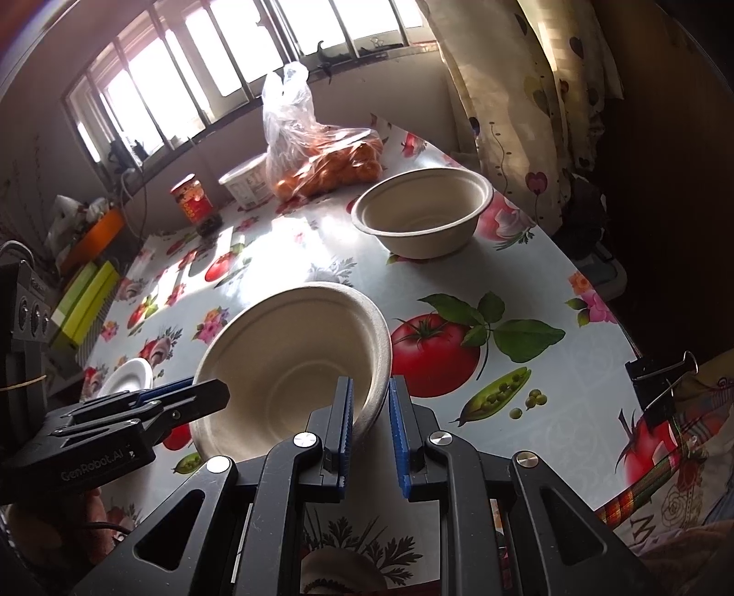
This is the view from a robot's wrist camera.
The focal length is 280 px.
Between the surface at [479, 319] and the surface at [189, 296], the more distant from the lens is the surface at [189, 296].
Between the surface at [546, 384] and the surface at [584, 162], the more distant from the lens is the surface at [584, 162].
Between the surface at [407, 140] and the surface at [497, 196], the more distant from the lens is the surface at [407, 140].
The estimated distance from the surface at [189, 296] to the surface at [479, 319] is 15.7 inches.
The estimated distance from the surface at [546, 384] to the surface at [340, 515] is 5.9 inches.
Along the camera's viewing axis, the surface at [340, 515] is 5.3 inches out.
